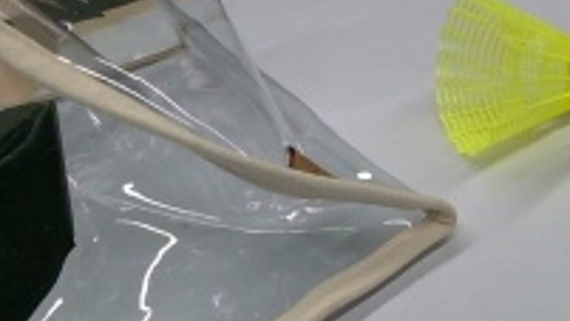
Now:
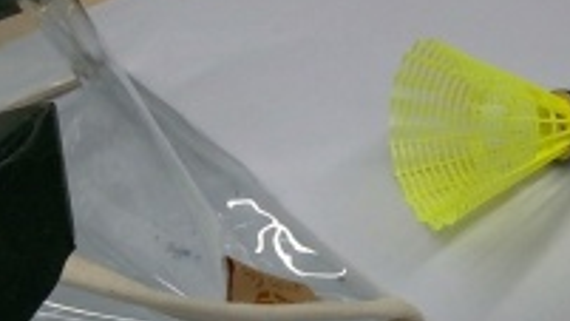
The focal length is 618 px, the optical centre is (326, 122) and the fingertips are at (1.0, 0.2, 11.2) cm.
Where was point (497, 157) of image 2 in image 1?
[529, 97]
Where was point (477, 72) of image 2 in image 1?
[516, 23]
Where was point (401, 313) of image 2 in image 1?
[435, 205]
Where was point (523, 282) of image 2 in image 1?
[548, 198]
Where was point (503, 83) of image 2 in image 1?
[538, 33]
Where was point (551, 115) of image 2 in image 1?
out of view
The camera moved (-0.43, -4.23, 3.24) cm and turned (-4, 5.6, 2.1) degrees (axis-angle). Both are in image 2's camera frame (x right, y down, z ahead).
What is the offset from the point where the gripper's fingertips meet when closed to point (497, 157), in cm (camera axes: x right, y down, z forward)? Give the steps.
In image 1: (529, 97)
Lens distortion: small
Corrected for the turn = (529, 97) rotated by (4, -5.6, -2.1) degrees = (463, 49)
Disparity in y = 49 - 157 = -108 px
Pixels from centre = 49 - 122 = -73 px
Depth = (focal length * move down - pixels from centre * move ahead) / disparity = (618 * (-4.23) - (-73) * 3.24) / (-108) = (-2614.14 - (-236.52)) / (-108) = -2377.62 / (-108) = 22.0 cm
Right of the camera = (x - centre x) * depth / focal length = (497 - 326) * 22.0 / 618 = 6.1 cm
Down from the camera = (y - centre y) * depth / focal length = (157 - 122) * 22.0 / 618 = 1.2 cm
From the fingertips = (right, down, depth) - fingertips = (6.1, 1.2, 22.0) - (1.0, 0.2, 11.2) = (5.1, 1.0, 10.8) cm
Between the fingers? no
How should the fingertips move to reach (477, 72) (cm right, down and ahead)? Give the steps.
In image 1: (516, 23)
Lens distortion: small
Corrected for the turn = (516, 23) rotated by (4, -5.6, -2.1) degrees = (449, -25)
Disparity in y = -25 - 72 = -97 px
Pixels from centre = -25 - 122 = -147 px
Depth = (focal length * move down - pixels from centre * move ahead) / disparity = (618 * (-4.23) - (-147) * 3.24) / (-97) = (-2614.14 - (-476.28)) / (-97) = -2137.86 / (-97) = 22.0 cm
Right of the camera = (x - centre x) * depth / focal length = (477 - 326) * 22.0 / 618 = 5.4 cm
Down from the camera = (y - centre y) * depth / focal length = (72 - 122) * 22.0 / 618 = -1.8 cm
From the fingertips = (right, down, depth) - fingertips = (5.4, -1.8, 22.0) - (1.0, 0.2, 11.2) = (4.4, -2.0, 10.8) cm
Between the fingers? no
